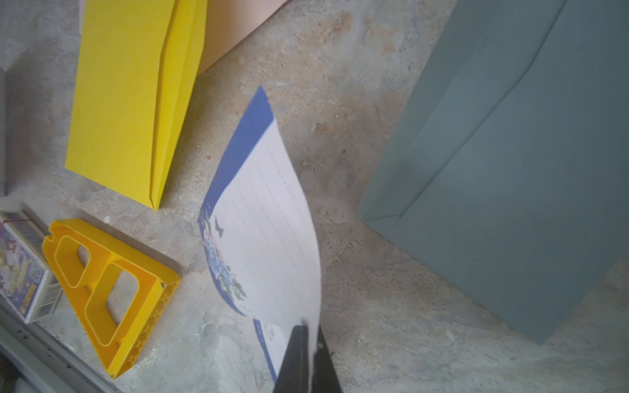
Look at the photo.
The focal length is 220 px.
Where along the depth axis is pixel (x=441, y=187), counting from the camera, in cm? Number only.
13.2
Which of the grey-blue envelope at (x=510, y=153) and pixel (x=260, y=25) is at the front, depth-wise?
grey-blue envelope at (x=510, y=153)
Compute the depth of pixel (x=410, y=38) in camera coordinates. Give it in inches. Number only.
5.3
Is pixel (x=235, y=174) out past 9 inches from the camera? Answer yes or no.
No.
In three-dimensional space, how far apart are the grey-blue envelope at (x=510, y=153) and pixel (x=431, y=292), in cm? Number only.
8.6
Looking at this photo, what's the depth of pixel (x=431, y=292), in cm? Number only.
13.4
